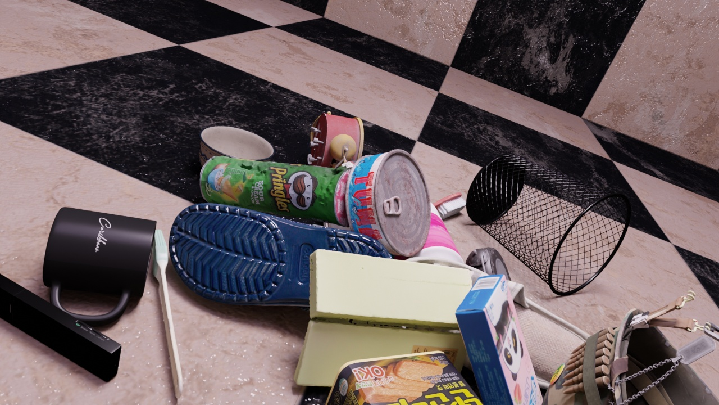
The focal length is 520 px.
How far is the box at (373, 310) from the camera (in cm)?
52.2
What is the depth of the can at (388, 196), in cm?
63.4
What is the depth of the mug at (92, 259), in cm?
50.1
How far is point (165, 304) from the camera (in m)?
0.507
